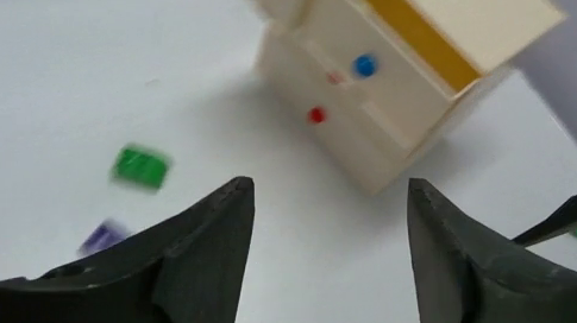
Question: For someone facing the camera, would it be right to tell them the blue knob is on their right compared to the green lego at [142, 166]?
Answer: No.

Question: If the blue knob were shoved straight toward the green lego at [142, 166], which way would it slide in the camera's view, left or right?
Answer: Left.

